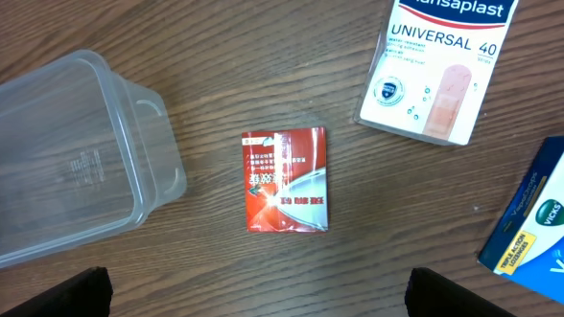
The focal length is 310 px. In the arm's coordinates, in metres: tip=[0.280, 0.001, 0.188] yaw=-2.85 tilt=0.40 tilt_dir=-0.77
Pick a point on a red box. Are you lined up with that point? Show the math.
Red box: at (283, 153)
Spot straight below the gripper: (296, 196)
Offset right in the picture ≈ -0.011 m
Offset up in the picture ≈ 0.036 m
Picture right, in the arm's axes = (cos(yaw), sin(yaw)) = (cos(-2.85), sin(-2.85)) = (-0.958, -0.287)
Picture up, in the arm's axes = (-sin(yaw), cos(yaw)) = (0.287, -0.958)
Move = offset right · picture right + offset up · picture up = -0.011 · (-0.958, -0.287) + 0.036 · (0.287, -0.958) = (0.021, -0.031) m
New position = tip + move = (0.280, 0.001) + (0.021, -0.031) = (0.301, -0.030) m
Distance to move = √(0.021² + (-0.031)²) = 0.037 m
Lined up (within 0.02 m)? 0.037 ≥ 0.02, so no
